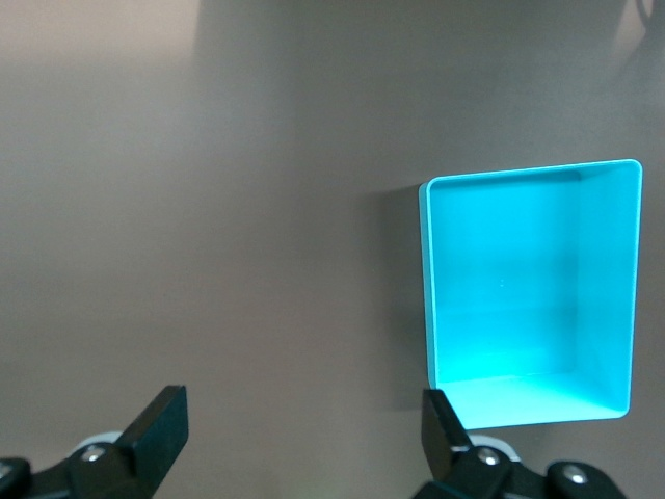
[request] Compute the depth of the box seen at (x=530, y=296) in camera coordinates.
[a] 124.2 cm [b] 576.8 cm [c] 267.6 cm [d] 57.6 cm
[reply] [d] 57.6 cm
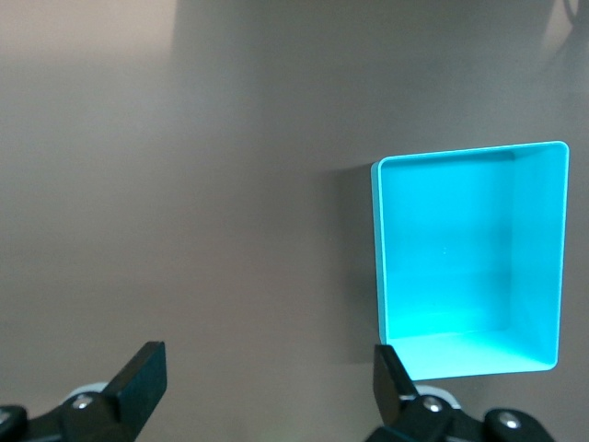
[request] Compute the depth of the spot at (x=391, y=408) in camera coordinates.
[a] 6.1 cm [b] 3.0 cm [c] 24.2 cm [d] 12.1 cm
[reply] [d] 12.1 cm
